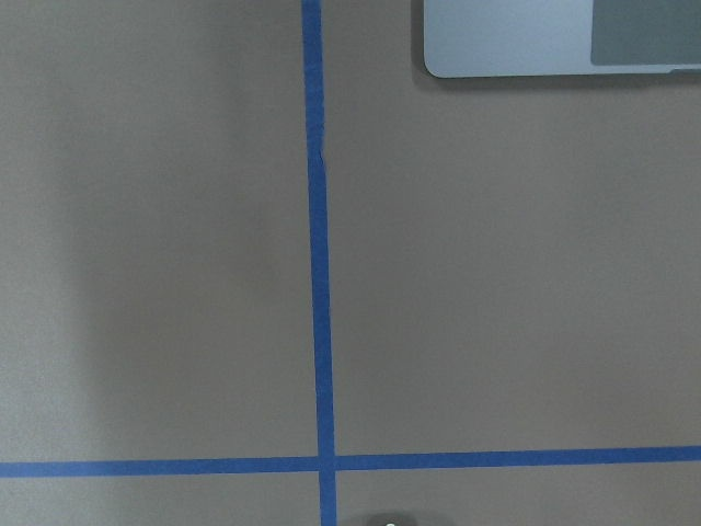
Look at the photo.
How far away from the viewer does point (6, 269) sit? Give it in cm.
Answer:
28.9 centimetres
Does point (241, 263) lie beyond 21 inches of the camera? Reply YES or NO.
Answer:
NO
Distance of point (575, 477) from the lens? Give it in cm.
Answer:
30.9 centimetres
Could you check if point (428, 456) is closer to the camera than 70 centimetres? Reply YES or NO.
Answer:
YES
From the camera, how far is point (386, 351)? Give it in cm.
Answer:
29.6 centimetres
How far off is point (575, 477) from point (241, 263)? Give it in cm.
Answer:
23.8 centimetres
